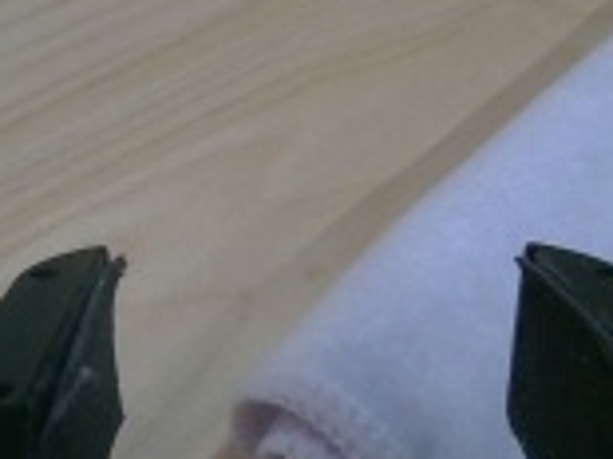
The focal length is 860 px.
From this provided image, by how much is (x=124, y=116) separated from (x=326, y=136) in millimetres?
42

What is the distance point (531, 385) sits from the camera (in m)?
0.091

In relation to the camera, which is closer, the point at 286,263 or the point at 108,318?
the point at 108,318

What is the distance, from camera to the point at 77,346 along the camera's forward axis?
3.28 inches

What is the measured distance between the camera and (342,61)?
7.65 inches

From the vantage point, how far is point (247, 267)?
0.158 meters

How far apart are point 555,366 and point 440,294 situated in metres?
0.035

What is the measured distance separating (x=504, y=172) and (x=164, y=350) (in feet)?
0.217

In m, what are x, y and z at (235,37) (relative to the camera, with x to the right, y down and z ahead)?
(-0.016, -0.042, 0.189)

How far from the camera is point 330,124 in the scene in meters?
0.183

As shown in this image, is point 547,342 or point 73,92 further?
point 73,92

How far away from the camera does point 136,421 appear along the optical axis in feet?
0.445

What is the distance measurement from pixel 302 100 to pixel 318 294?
4.7 centimetres

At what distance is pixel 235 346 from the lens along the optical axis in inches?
5.83

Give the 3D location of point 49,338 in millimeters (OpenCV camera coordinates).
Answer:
(-25, 10, 80)

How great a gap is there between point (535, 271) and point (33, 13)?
125mm

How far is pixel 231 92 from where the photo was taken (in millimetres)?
179

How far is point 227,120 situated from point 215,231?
27 mm

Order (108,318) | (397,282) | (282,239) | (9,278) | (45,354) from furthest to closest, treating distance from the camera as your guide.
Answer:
(282,239)
(9,278)
(397,282)
(108,318)
(45,354)

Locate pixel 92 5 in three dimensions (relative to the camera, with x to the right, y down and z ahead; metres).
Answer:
(-0.046, -0.048, 0.181)

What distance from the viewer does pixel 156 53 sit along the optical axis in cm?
17.9

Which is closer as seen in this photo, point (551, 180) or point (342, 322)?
point (342, 322)

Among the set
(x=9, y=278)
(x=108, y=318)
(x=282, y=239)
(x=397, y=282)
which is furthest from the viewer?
(x=282, y=239)
